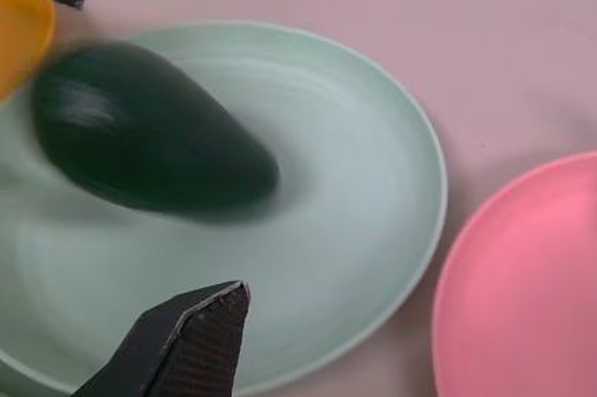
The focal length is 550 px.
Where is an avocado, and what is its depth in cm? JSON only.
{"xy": [130, 130], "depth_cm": 19.8}
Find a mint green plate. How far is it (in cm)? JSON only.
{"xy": [54, 268], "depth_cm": 21.0}
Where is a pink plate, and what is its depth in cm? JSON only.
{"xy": [538, 389], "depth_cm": 19.2}
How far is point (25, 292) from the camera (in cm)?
20.1
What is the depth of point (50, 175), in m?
0.23
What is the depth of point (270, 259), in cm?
22.1
